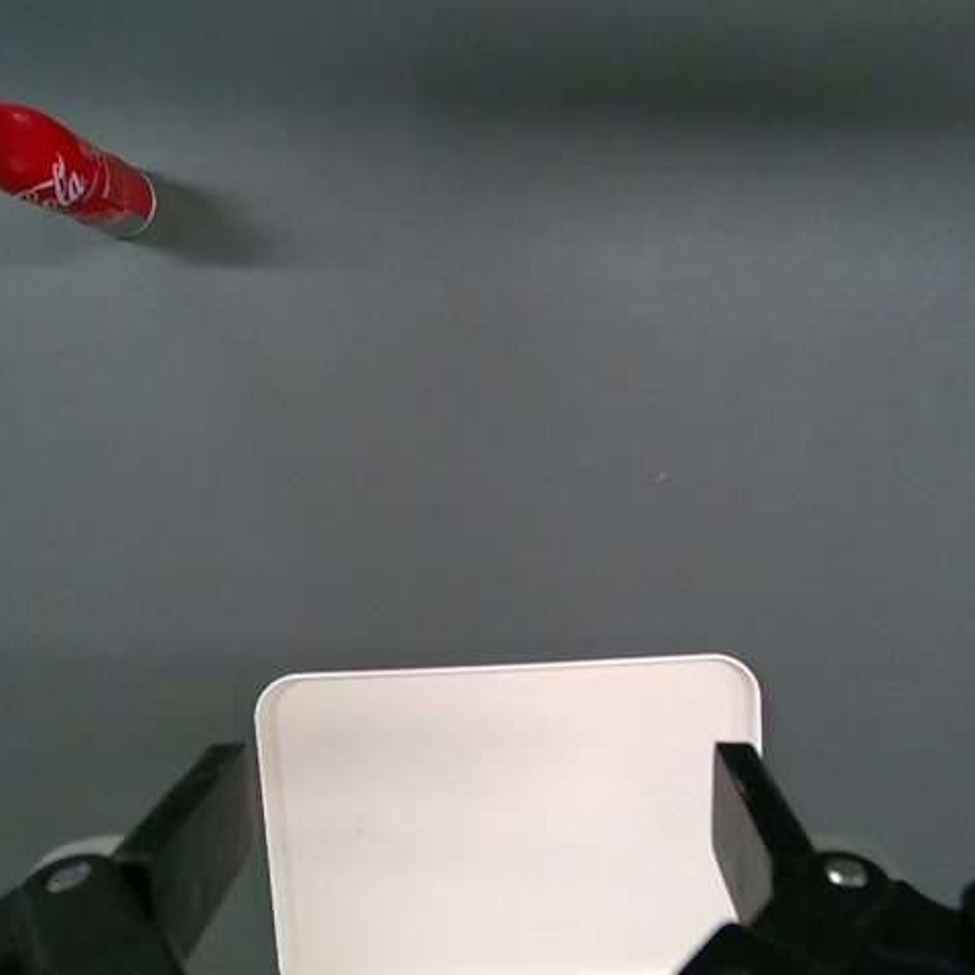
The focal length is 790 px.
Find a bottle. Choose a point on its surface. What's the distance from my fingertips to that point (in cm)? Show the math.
Where the fingertips would meet: pixel (473, 757), depth ≈ 15.5 cm
Bottle: pixel (29, 153), depth ≈ 44.5 cm
Ahead = object depth − fingertip depth = 44.5 − 15.5 = 29.0 cm
Right of the fingertips ≈ -27.4 cm
Down from the fingertips ≈ -24.6 cm
Distance = √(ahead² + right² + down²) = √(29.0² + (-27.4)² + (-24.6)²) = 46.9 cm
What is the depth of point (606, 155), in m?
0.553
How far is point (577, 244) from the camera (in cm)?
55.8
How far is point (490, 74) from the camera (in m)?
0.547
